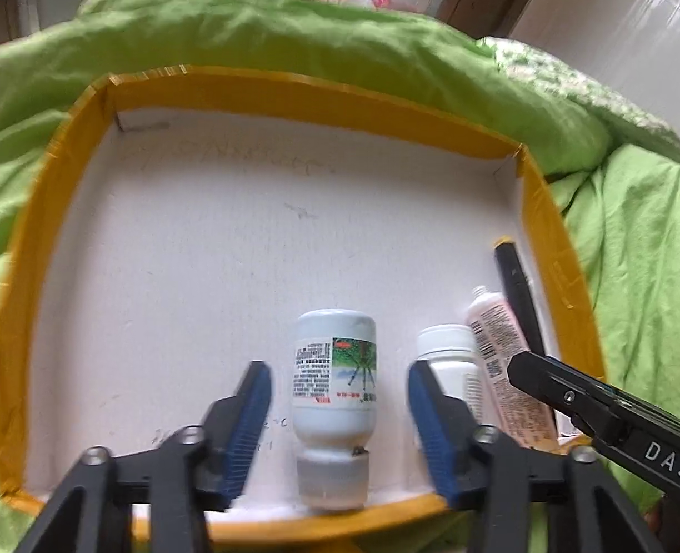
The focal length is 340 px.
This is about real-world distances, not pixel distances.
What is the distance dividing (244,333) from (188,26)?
0.228 meters

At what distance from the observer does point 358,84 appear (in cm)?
23.1

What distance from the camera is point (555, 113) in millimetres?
265

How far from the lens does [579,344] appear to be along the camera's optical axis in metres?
0.188

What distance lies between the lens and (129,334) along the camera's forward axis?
13.4cm

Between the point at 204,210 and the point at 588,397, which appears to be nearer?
the point at 588,397

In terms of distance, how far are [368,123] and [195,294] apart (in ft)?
0.523

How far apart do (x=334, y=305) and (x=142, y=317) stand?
0.310 ft

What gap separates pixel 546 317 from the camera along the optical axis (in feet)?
0.708

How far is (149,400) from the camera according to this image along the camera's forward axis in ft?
0.409

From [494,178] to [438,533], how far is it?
0.855ft

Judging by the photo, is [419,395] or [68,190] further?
[68,190]

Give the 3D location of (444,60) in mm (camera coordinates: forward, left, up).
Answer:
(234, -86, 179)

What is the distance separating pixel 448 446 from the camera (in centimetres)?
7.4

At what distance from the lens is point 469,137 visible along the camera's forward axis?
0.233 m

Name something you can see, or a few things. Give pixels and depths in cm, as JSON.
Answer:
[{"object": "green label", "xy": [335, 394], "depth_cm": 11.9}, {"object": "white pill bottle", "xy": [450, 361], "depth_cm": 14.6}, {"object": "black pen", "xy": [517, 294], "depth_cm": 20.4}, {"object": "rose-print hand cream tube", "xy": [500, 361], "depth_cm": 17.0}]

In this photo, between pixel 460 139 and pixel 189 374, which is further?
pixel 460 139

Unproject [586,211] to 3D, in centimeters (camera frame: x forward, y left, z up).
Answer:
(27.2, -24.5, 6.6)
